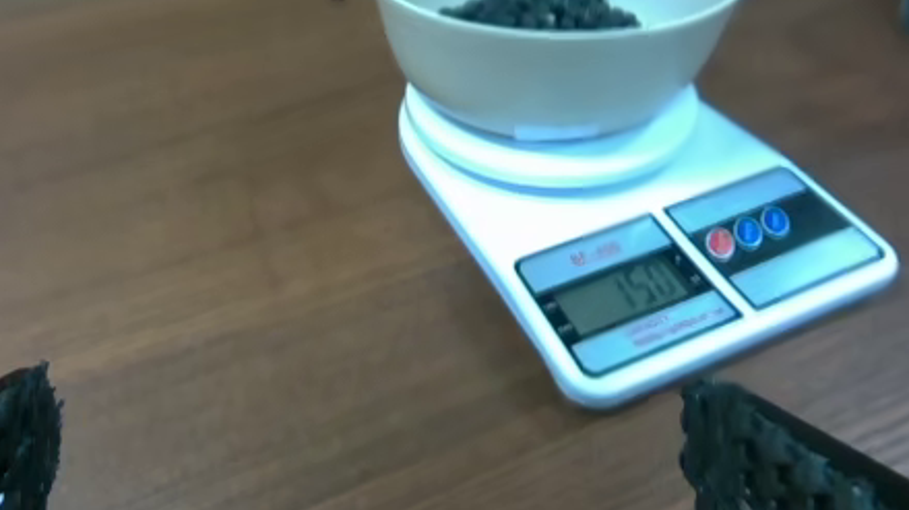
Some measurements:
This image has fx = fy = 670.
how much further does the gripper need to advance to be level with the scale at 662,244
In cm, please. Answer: 16.0
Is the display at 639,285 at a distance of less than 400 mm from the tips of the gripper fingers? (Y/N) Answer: Y
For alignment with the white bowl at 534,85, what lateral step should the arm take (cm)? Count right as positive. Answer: 5.8
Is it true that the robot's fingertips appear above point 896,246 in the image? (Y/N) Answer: N
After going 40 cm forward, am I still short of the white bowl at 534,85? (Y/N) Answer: N
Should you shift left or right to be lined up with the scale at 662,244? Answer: right
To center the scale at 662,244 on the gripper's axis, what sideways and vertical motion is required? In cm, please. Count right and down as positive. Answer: (11.2, 7.3)
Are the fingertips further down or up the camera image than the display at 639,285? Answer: down
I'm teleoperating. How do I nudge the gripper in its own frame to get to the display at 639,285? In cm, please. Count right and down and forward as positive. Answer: (9.8, 8.0, 14.2)
